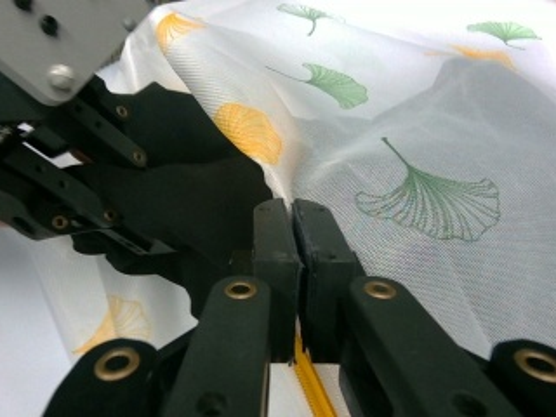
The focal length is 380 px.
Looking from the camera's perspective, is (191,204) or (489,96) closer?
(191,204)

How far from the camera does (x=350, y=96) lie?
288mm

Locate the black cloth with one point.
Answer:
[193, 174]

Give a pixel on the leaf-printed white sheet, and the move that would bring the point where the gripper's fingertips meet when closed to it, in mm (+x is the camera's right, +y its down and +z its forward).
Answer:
[445,174], offset (106, -28, 138)

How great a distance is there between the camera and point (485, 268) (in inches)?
8.72

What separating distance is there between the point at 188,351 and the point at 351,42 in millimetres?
316

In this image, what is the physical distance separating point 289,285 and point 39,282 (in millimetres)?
200

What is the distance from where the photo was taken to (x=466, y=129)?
27.4 cm

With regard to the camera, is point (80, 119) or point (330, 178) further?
point (330, 178)

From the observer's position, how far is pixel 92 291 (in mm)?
214

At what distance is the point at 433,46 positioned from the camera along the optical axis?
1.050 feet

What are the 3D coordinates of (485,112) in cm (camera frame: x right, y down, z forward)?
(15.1, -7.1, 28.3)

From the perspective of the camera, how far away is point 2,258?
222mm

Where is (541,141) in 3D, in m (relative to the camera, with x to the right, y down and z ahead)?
(0.181, -0.046, 0.270)

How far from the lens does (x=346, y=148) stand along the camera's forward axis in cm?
25.6

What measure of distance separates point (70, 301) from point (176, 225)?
0.100 m

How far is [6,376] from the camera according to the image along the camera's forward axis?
0.191m

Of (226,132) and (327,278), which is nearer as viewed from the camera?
(327,278)

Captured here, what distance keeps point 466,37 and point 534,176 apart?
144 millimetres
